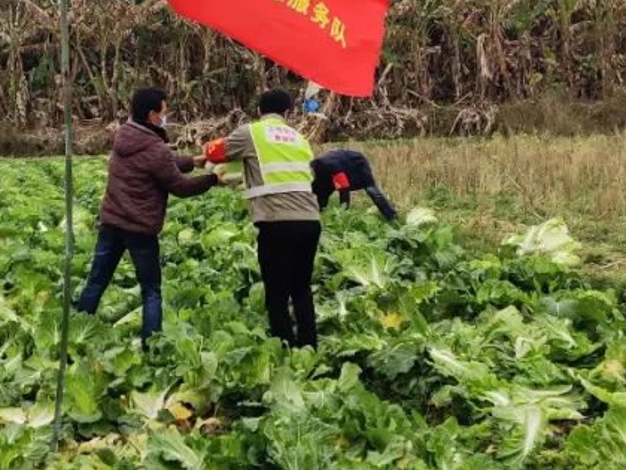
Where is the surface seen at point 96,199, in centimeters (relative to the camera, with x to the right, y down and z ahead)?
(-300, -49, 1347)

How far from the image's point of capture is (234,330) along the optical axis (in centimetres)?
636

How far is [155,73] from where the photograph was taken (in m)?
25.0

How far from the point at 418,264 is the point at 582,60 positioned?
15804 millimetres

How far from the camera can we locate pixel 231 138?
6.20 metres

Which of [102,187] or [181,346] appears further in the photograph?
[102,187]

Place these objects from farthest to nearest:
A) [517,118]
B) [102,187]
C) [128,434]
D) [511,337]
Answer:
[517,118]
[102,187]
[511,337]
[128,434]

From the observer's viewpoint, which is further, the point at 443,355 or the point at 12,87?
the point at 12,87

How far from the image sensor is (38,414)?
5416 mm

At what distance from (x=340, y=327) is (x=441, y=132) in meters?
16.2

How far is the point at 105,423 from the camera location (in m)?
5.36

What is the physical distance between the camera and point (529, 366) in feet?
18.7

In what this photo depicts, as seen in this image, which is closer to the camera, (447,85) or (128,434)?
(128,434)

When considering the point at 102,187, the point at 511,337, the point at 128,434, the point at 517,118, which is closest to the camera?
the point at 128,434

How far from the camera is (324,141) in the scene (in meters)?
23.0

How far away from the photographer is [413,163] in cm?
1457

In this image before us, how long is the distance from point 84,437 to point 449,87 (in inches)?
794

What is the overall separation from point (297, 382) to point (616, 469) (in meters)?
1.73

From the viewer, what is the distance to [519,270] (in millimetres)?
7831

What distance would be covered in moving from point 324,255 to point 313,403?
394 centimetres

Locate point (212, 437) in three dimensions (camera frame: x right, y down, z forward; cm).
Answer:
(-45, 89, 446)

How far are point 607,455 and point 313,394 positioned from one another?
1.33m

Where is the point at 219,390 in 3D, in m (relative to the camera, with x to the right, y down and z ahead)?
(-0.52, 0.84, 5.53)
